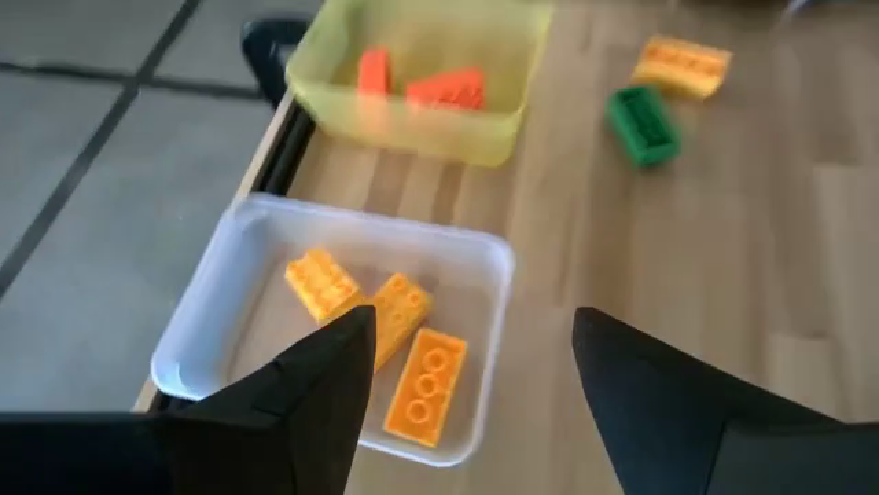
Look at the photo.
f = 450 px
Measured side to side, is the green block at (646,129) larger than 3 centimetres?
yep
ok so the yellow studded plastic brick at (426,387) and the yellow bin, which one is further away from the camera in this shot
the yellow bin
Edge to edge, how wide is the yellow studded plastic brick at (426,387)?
3.3 centimetres
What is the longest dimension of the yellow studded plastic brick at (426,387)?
6.5 centimetres
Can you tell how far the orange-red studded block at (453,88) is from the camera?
36.9 centimetres
